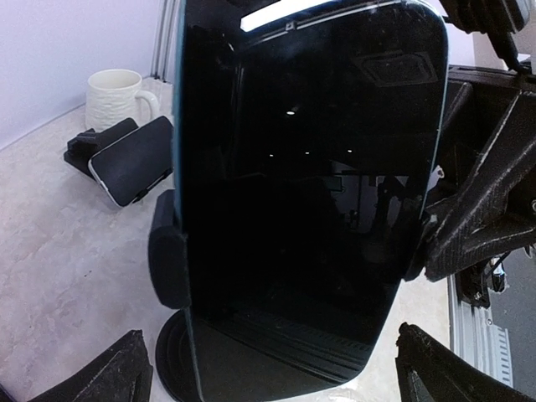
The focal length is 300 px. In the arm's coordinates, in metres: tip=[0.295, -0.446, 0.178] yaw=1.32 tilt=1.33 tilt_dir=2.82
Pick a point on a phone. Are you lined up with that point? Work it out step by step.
Phone: at (310, 193)
Spot straight below the gripper: (272, 347)
Offset right in the picture ≈ -0.004 m
Offset up in the picture ≈ 0.019 m
Picture right, in the arm's axes = (cos(yaw), sin(yaw)) = (cos(1.32), sin(1.32)) = (0.248, 0.969)
Picture up, in the arm's axes = (-sin(yaw), cos(yaw)) = (-0.969, 0.248)
Move = offset right · picture right + offset up · picture up = -0.004 · (0.248, 0.969) + 0.019 · (-0.969, 0.248) = (-0.019, 0.001) m
New position = tip + move = (0.295, -0.446) + (-0.019, 0.001) = (0.276, -0.445) m
Distance to move = √((-0.019)² + 0.001²) = 0.019 m
Lined up (within 0.02 m)? 0.019 < 0.02, so yes
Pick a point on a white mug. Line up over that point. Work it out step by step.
White mug: at (118, 95)
Spot straight below the gripper: (272, 347)
Offset right in the picture ≈ -0.204 m
Offset up in the picture ≈ 0.350 m
Picture right, in the arm's axes = (cos(yaw), sin(yaw)) = (cos(1.32), sin(1.32)) = (0.248, 0.969)
Picture up, in the arm's axes = (-sin(yaw), cos(yaw)) = (-0.969, 0.248)
Move = offset right · picture right + offset up · picture up = -0.204 · (0.248, 0.969) + 0.350 · (-0.969, 0.248) = (-0.390, -0.111) m
New position = tip + move = (0.295, -0.446) + (-0.390, -0.111) = (-0.095, -0.557) m
Distance to move = √((-0.390)² + (-0.111)²) = 0.405 m
Lined up before moving (within 0.02 m)? 0.405 ≥ 0.02, so no
